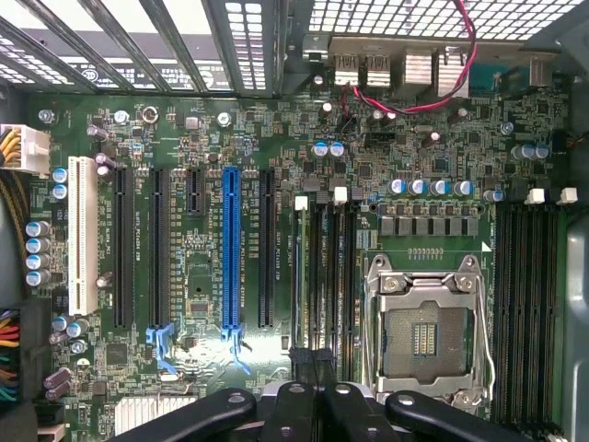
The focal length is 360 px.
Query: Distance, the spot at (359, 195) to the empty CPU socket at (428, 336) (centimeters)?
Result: 9.7
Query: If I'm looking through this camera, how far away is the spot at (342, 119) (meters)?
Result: 0.203
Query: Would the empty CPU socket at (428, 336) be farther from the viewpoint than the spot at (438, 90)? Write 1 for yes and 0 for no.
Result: 1
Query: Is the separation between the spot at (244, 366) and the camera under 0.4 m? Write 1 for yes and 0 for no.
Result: 1
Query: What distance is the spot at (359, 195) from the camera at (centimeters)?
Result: 19.7
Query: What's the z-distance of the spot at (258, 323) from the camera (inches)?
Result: 8.3
